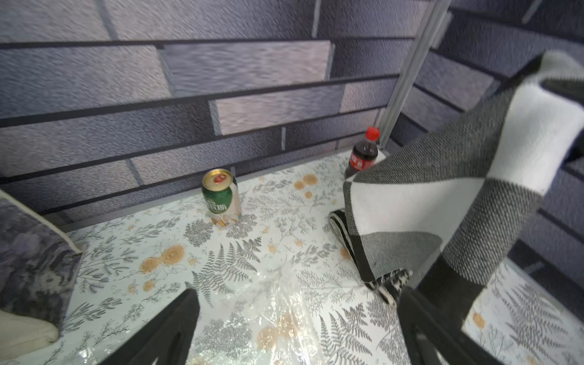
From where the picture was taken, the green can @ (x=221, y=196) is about 37.9 cm away.
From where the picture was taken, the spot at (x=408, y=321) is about 8.7 cm away.
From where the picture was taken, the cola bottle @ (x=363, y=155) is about 50.2 cm away.
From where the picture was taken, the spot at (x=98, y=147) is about 37.8 cm away.
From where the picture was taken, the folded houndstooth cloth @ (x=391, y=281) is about 38.4 cm away.
